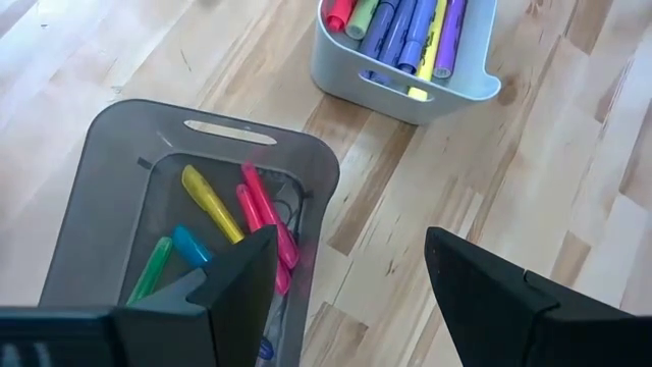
Q: Scanning upward from the bottom edge of the image, which of the purple marker at pixel (449, 41) or the yellow marker at pixel (198, 188) do you hit first?
(a) the purple marker
(b) the yellow marker
A: (b) the yellow marker
Q: Tap the yellow marker at pixel (198, 188) on its side farthest from the purple marker at pixel (449, 41). Does it scoot left or right as the camera sees it?
(a) right
(b) left
A: (a) right
Q: Were the grey bin at pixel (129, 203) exchanged with an item placed at the very middle of the picture, in which direction, right or left, would the grey bin at pixel (129, 203) be carried?
(a) left
(b) right
A: (b) right
Q: When a scanner sweeps this picture from top to bottom, does it reach the purple marker at pixel (449, 41) earlier than the yellow marker at pixel (198, 188)?
(a) no
(b) yes
A: (b) yes
